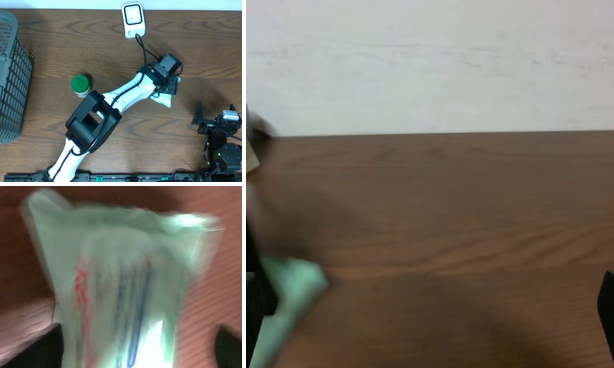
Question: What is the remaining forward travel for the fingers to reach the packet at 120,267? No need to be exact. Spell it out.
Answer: Three centimetres

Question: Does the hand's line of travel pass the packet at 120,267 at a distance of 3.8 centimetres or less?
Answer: Yes

